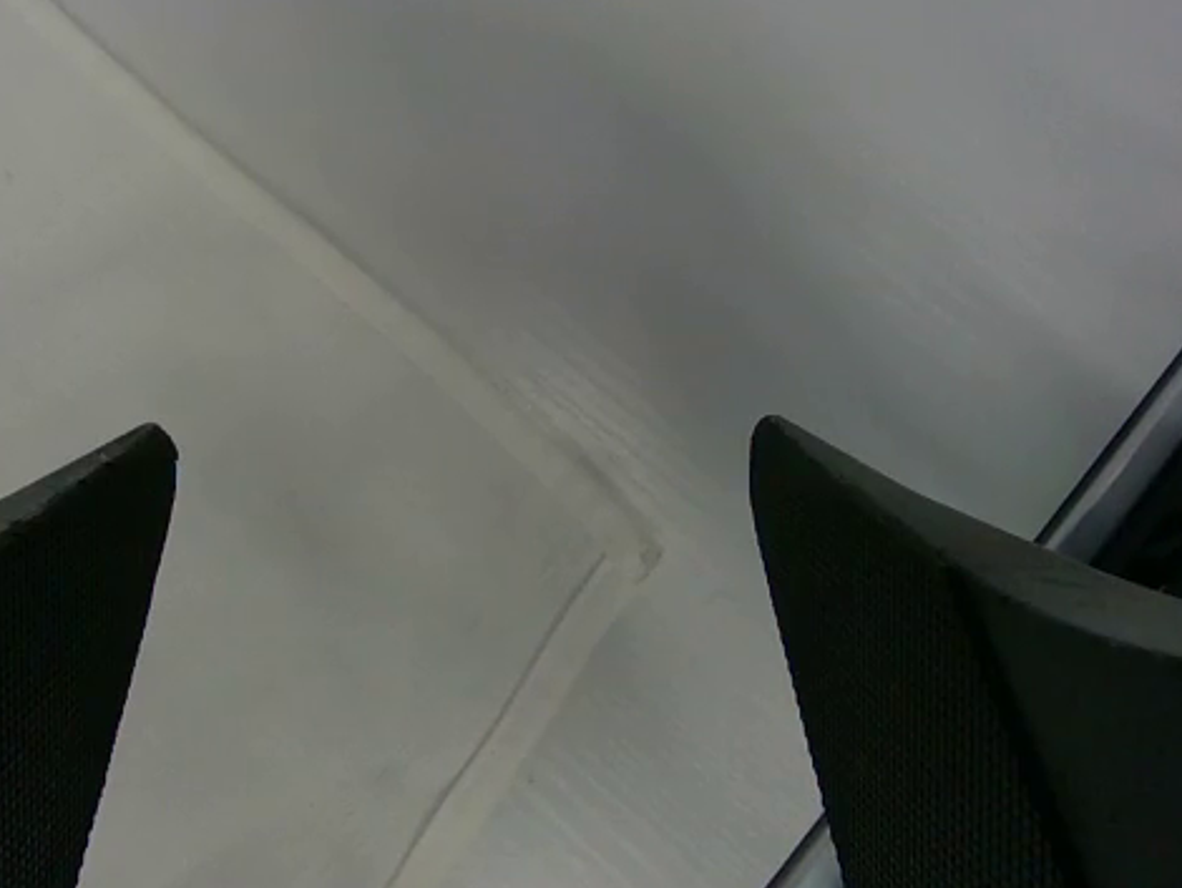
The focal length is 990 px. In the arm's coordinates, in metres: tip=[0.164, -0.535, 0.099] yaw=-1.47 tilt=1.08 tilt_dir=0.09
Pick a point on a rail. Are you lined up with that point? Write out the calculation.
Rail: pixel (1153, 454)
Going straight down, the gripper lands at: (448, 468)
Offset right in the image ≈ 0.168 m
Offset up in the image ≈ 0.002 m
Image right, in the arm's axes = (cos(yaw), sin(yaw)) = (cos(-1.47), sin(-1.47)) = (0.101, -0.995)
Image up, in the arm's axes = (-sin(yaw), cos(yaw)) = (0.995, 0.101)
Move = offset right · image right + offset up · image up = 0.168 · (0.101, -0.995) + 0.002 · (0.995, 0.101) = (0.019, -0.167) m
New position = tip + move = (0.164, -0.535) + (0.019, -0.167) = (0.183, -0.702) m
Length of the move = √(0.019² + (-0.167)²) = 0.168 m
Lined up (within 0.02 m)? 0.168 ≥ 0.02, so no
